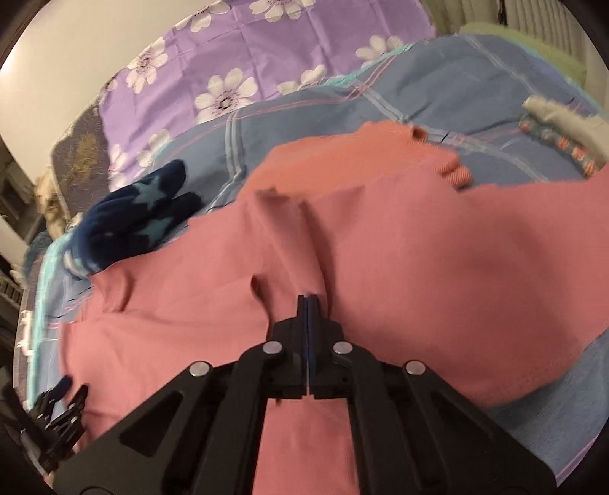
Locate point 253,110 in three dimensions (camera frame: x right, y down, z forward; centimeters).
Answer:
(-11.1, -27.4, 42.7)

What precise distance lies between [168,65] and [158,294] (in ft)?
2.95

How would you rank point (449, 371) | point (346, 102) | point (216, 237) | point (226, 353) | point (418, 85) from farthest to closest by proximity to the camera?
point (346, 102) > point (418, 85) > point (216, 237) > point (226, 353) > point (449, 371)

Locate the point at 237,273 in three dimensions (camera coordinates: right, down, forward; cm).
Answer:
(-4.4, 2.0, 14.4)

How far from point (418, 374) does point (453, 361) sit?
38 mm

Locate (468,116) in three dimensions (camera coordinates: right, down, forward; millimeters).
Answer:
(239, -185, 247)

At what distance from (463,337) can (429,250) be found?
0.150ft

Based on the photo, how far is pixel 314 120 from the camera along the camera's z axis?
1.320ft

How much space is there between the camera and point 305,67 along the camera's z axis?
0.60 m

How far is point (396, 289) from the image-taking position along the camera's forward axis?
106 millimetres

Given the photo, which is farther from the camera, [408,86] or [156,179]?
[408,86]

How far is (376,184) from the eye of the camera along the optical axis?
5.46 inches

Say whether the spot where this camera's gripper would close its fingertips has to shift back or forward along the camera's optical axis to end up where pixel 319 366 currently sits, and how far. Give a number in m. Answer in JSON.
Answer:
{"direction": "back", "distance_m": 0.057}

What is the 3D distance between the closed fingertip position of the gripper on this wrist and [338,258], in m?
0.03

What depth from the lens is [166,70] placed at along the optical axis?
58.1cm

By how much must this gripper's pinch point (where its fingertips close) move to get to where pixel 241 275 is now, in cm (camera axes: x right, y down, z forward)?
(-4.1, -1.6, 1.2)

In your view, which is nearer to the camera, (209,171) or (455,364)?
(455,364)

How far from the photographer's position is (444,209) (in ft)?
0.35

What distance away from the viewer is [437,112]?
286 millimetres

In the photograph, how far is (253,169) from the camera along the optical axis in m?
0.36

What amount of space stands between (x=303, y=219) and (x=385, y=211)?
0.162ft

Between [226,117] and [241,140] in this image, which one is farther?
[226,117]

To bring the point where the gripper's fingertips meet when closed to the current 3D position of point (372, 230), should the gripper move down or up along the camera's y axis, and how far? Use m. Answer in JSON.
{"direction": "up", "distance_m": 0.043}

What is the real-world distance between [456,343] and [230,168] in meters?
0.38

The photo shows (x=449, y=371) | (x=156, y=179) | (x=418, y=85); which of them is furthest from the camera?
(x=418, y=85)

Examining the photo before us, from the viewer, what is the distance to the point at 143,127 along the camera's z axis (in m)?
0.66

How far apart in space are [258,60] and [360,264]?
2.629 feet
